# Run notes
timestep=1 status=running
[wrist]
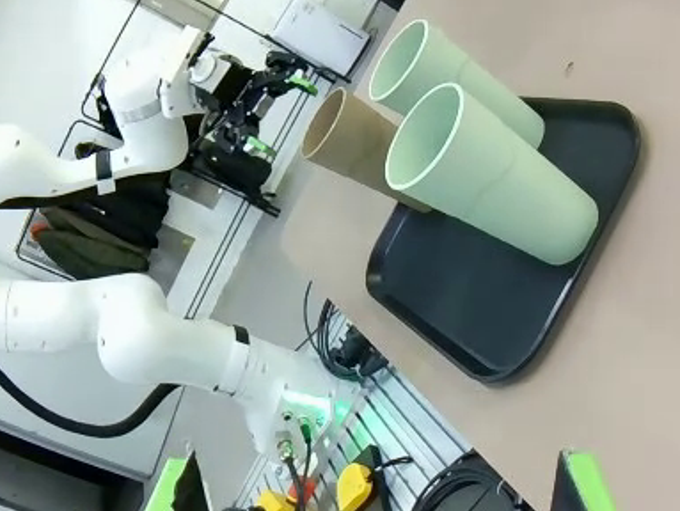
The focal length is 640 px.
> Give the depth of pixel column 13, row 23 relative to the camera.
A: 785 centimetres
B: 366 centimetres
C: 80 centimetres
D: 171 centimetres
B
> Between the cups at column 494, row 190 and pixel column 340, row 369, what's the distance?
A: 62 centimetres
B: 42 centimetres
A
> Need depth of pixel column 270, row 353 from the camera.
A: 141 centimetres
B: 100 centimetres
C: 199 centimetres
B
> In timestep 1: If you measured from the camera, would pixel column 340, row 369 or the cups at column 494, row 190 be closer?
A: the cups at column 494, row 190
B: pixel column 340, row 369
A
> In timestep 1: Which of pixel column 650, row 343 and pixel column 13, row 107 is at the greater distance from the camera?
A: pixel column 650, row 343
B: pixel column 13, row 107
B
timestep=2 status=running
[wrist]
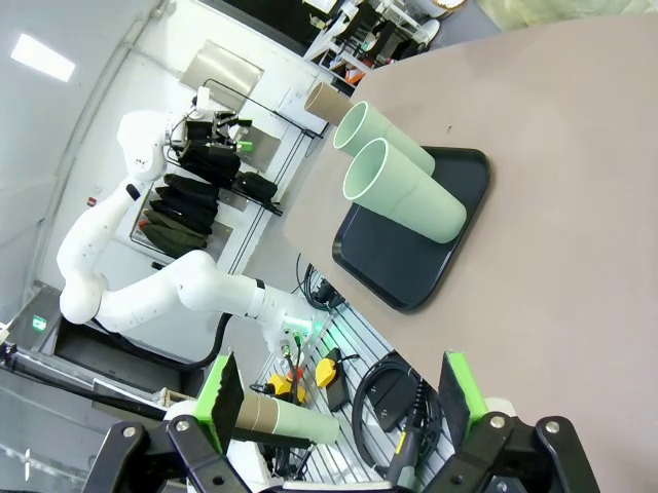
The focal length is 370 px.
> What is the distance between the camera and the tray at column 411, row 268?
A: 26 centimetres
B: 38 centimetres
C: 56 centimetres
C
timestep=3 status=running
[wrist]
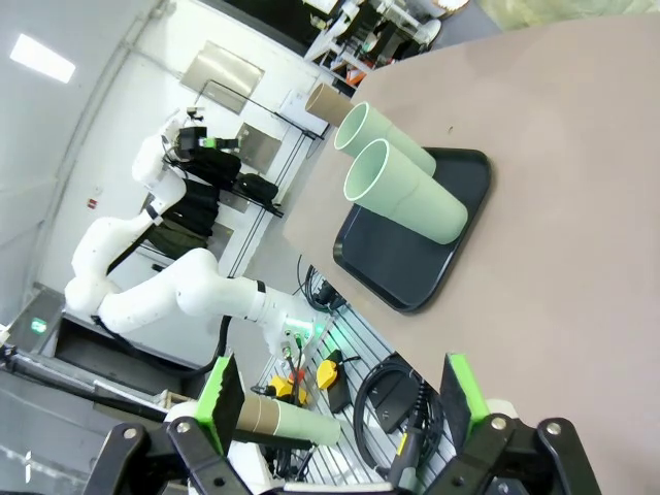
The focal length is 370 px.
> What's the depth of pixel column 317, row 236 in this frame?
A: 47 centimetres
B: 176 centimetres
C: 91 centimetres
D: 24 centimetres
C
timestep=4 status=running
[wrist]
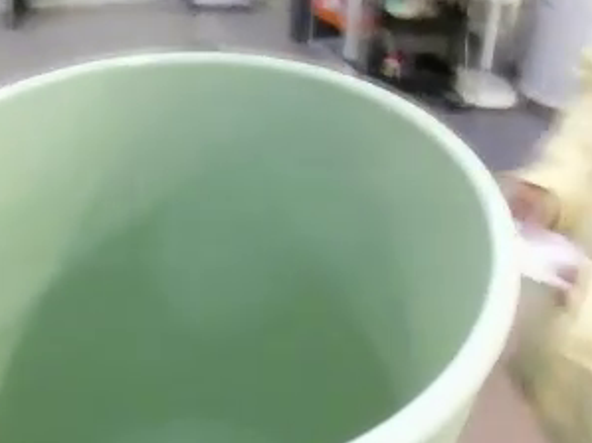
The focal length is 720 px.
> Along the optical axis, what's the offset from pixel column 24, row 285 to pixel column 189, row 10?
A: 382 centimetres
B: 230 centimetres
A
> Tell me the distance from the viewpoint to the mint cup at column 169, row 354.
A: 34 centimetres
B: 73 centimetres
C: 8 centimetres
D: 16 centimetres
D
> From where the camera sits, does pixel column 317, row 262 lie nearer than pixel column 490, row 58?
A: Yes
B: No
A
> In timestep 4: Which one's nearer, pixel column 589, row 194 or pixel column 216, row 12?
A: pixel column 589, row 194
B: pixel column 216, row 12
A
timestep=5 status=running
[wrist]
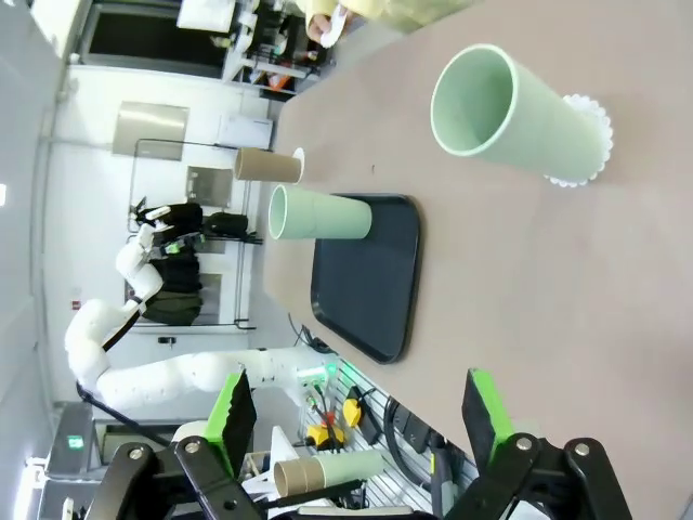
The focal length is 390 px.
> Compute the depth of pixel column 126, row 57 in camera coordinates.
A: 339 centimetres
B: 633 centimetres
A
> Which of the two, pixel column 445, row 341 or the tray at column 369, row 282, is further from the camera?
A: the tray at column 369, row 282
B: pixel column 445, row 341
A
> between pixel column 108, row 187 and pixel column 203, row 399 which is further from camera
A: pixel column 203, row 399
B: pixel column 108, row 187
A
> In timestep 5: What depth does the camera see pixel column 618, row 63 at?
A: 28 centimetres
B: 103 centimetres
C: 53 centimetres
A
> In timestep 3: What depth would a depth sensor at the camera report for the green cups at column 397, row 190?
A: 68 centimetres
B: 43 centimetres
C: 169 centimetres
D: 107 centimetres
B
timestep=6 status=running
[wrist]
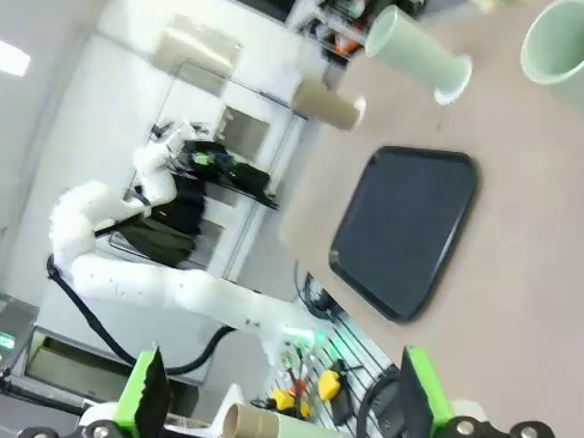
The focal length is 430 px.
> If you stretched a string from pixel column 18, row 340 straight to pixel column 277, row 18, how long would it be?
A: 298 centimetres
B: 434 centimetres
B
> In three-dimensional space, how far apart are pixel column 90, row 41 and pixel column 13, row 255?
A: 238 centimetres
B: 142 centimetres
A
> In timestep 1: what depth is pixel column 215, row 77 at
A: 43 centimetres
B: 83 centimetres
B
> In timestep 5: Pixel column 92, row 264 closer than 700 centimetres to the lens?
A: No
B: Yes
B
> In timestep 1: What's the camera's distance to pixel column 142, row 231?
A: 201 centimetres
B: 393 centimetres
B
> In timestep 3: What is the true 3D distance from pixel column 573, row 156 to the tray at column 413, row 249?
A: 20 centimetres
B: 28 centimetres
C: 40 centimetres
B
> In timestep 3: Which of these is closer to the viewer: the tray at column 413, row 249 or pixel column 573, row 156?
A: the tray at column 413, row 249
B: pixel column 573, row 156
B
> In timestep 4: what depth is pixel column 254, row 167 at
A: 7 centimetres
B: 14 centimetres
B
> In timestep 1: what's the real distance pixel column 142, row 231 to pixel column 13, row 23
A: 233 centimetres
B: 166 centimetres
B
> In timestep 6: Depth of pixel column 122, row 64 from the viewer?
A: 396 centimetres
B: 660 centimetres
A
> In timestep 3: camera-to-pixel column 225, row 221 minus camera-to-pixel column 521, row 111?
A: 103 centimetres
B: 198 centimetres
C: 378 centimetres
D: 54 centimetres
C
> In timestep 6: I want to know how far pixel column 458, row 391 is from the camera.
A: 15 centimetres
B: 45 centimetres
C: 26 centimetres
B
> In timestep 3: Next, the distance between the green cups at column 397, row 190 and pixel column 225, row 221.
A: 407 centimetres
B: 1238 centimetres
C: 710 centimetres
A
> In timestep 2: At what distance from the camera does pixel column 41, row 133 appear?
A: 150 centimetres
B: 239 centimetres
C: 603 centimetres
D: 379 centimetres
B
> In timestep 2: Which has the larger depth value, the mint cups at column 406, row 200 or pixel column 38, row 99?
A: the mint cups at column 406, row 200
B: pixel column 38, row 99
B
